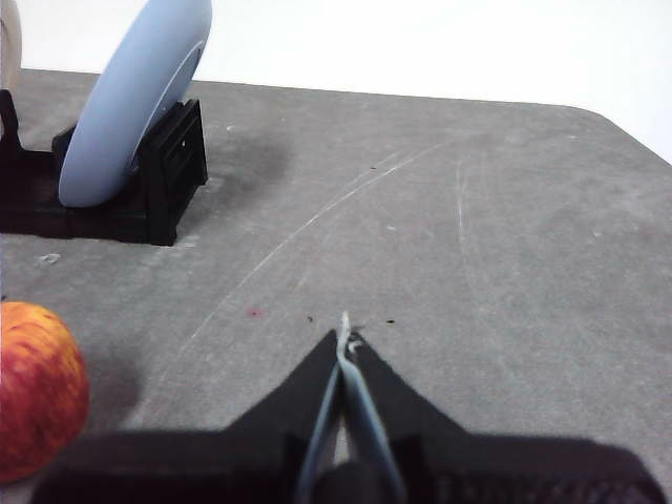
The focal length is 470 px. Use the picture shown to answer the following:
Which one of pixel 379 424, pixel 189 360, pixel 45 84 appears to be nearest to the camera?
pixel 379 424

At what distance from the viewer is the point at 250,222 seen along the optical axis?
1.320 feet

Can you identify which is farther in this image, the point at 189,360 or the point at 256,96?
the point at 256,96

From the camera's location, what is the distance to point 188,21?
0.991ft

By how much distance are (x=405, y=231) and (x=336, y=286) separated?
10.1 centimetres

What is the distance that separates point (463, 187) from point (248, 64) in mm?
417

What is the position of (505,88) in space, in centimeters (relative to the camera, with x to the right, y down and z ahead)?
(25.8, -25.9, 76.0)

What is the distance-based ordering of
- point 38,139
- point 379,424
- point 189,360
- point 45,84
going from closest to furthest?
point 379,424
point 189,360
point 38,139
point 45,84

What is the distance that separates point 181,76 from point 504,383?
0.975 feet

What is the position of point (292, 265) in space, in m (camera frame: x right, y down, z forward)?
(-0.039, 0.011, 0.356)

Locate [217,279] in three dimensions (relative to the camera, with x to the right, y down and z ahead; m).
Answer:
(-0.089, 0.021, 0.334)

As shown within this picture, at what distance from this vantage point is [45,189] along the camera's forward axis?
408 mm

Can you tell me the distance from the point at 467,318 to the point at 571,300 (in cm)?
8.6

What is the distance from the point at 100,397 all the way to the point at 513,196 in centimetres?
40.1

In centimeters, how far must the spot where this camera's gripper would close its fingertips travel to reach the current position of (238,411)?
13.8

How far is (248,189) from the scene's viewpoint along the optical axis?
1.475 ft

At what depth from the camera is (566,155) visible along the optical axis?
23.20 inches

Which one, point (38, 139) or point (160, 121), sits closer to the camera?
point (160, 121)

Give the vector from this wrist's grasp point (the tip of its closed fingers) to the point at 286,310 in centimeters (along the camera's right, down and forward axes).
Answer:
(-3.8, 1.4, 18.0)

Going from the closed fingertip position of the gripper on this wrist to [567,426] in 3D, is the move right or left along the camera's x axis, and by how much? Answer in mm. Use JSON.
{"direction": "right", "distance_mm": 119}

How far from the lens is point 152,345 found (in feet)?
0.912

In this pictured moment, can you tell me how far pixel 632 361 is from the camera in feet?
0.979

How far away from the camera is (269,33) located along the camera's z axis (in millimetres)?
698

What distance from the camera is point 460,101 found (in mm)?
754

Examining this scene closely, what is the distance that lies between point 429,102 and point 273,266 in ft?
1.603

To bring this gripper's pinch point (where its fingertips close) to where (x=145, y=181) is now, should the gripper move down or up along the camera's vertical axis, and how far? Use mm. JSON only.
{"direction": "up", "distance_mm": 75}

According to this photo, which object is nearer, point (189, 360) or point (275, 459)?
point (275, 459)
